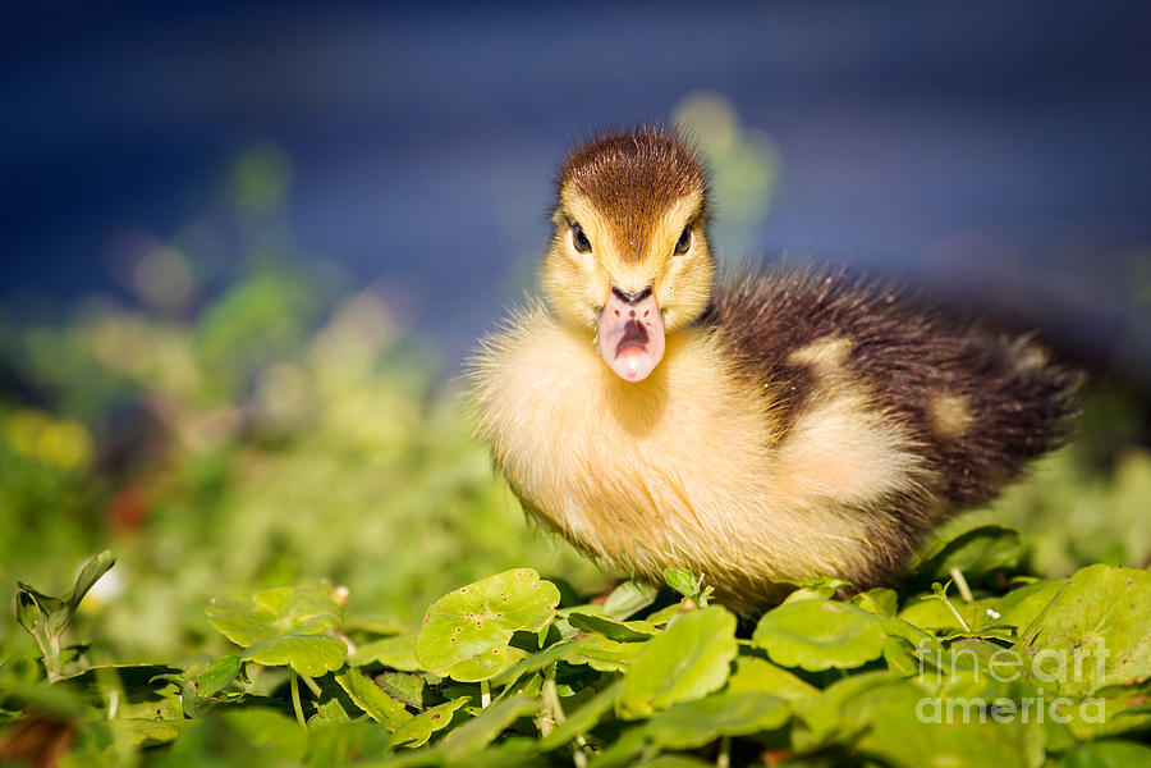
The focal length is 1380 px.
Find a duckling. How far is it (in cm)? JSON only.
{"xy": [741, 394], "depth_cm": 25.1}
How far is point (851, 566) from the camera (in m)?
0.249
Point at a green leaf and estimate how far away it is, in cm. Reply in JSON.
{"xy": [484, 625], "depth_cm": 22.3}
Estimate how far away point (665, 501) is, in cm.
24.6
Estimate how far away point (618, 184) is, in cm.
25.2
